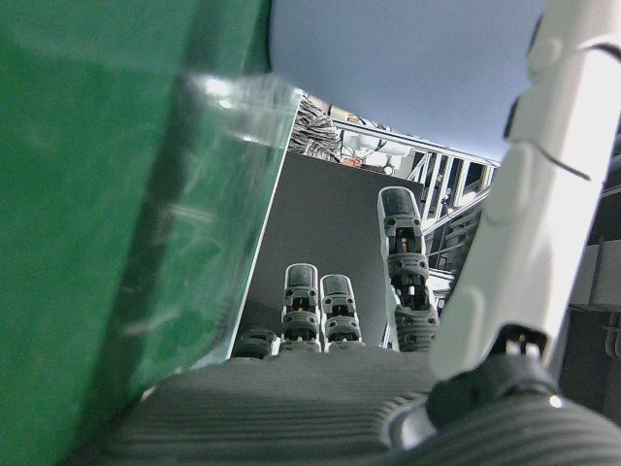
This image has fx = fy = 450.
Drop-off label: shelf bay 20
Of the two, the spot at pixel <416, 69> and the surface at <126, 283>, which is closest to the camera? the surface at <126, 283>
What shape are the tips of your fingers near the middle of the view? The fingertips are long and narrow with rounded ends.
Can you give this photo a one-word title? Robotics
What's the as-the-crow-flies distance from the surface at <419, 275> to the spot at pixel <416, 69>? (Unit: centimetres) roughly 9.8 centimeters
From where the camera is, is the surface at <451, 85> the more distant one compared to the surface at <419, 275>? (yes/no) no
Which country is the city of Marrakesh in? Morocco
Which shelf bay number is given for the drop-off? Shelf bay 20
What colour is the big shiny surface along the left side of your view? The big shiny surface on the left is green.
